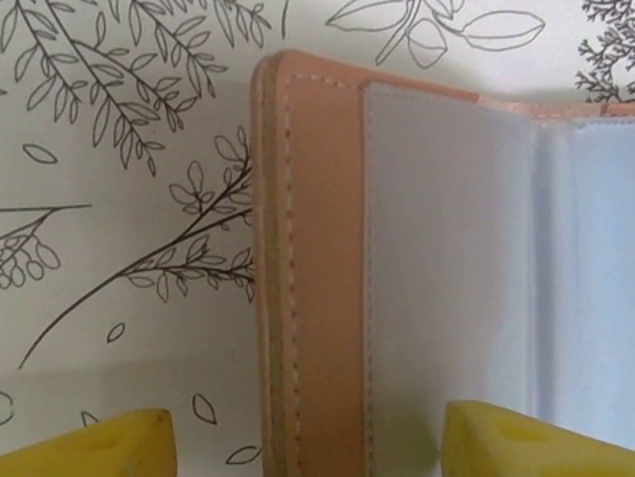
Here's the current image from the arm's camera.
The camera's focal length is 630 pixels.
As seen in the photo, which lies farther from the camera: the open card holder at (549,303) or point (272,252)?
the open card holder at (549,303)
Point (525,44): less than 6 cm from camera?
nope
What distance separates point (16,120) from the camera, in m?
0.103 m
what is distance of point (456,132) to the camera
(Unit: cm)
11.6 cm
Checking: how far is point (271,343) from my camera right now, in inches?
3.8 in
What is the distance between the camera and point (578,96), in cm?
14.0 cm
